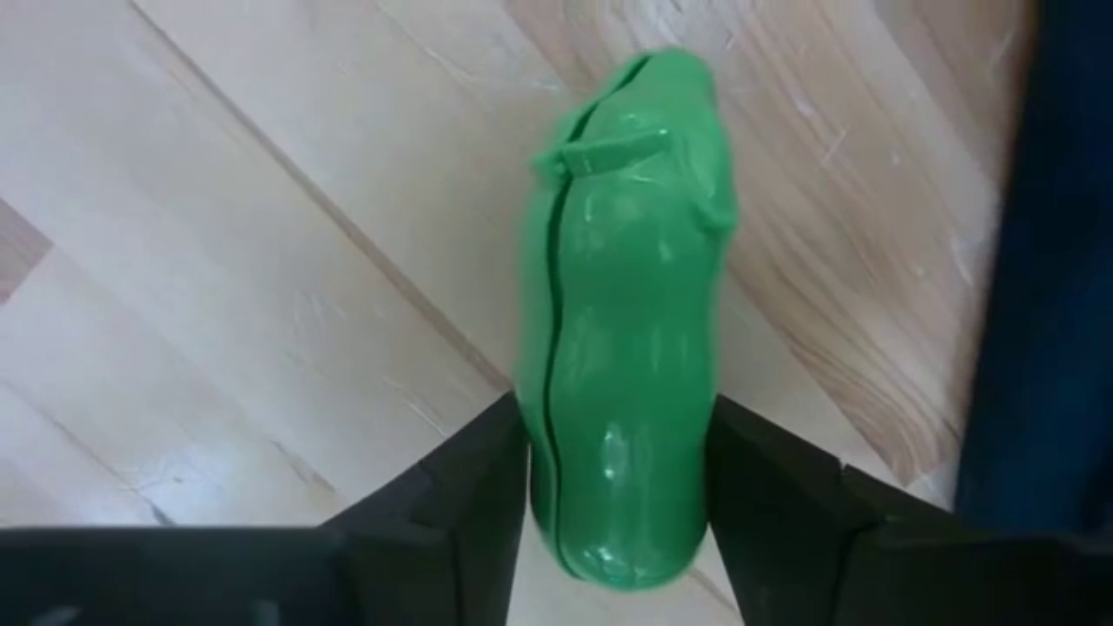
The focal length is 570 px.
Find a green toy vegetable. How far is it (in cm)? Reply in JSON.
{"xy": [618, 348], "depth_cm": 8.3}
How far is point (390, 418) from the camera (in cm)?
11.2
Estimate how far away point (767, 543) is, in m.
0.076
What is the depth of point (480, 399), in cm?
11.1
